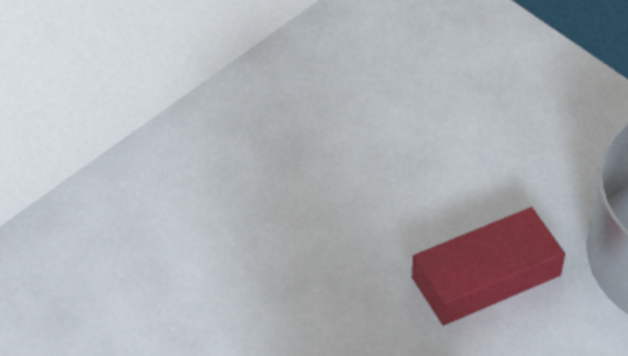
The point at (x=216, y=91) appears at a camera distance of 1.53 m.
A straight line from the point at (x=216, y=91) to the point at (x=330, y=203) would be 0.16 m long.
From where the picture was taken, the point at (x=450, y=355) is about 1.35 m away.
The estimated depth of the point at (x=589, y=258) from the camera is 1.40 m.
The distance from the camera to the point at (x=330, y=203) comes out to 1.45 m.
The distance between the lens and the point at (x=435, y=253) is 1.37 m.
